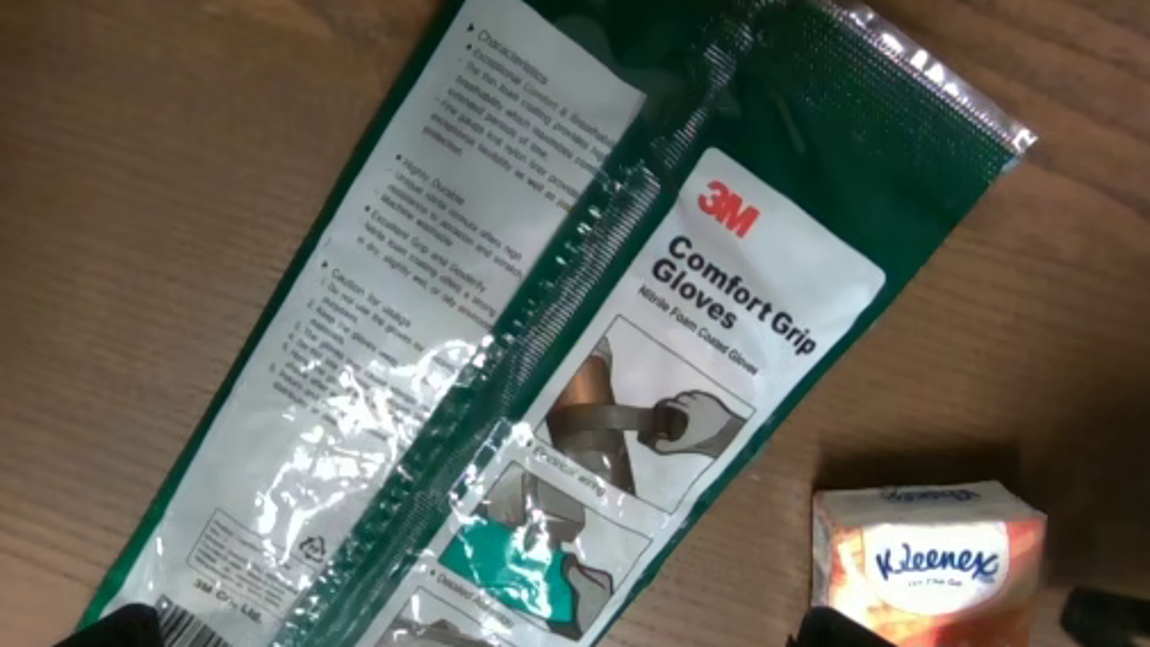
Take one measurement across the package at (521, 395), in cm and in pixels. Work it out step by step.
Real size ~ 13.0 cm
Endpoints: (319, 221), (681, 533)
Apparent size = sqrt((681 - 319)**2 + (533 - 221)**2) = 478 px
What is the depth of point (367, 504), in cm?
20.7
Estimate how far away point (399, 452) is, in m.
0.201
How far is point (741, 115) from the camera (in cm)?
17.8
